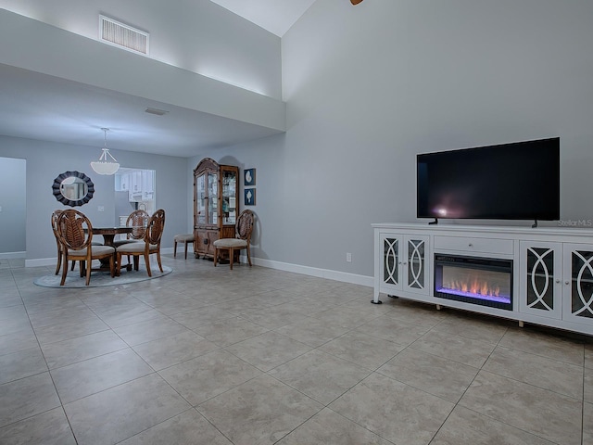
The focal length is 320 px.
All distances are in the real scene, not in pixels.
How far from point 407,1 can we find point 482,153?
218 cm

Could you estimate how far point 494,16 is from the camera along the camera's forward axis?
310cm

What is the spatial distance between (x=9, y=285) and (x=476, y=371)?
5501 millimetres

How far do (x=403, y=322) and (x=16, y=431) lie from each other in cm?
265

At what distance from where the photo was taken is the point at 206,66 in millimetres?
4406

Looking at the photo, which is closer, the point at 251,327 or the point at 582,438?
the point at 582,438

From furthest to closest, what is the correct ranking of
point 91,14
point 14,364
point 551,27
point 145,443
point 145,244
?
point 145,244, point 91,14, point 551,27, point 14,364, point 145,443

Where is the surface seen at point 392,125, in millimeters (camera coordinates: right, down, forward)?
(1181, -1193, 3885)

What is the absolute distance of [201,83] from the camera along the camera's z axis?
162 inches

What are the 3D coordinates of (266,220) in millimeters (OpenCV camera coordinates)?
(-539, -41, 5648)

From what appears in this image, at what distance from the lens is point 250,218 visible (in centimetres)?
579

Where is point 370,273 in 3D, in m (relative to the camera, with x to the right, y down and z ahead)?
(0.96, 0.67, 4.11)

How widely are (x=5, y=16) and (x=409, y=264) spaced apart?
14.3ft

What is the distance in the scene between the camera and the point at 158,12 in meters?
3.99

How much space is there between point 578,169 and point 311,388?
9.38 ft

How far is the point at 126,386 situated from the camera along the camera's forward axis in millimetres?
1781

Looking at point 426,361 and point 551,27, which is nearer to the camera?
point 426,361

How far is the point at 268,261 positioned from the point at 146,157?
12.9 feet

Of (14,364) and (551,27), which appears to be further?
(551,27)

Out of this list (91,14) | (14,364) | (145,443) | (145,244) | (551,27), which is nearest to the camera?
(145,443)

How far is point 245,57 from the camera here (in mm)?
4906

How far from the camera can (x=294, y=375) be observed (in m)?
1.91

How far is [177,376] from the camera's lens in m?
1.88
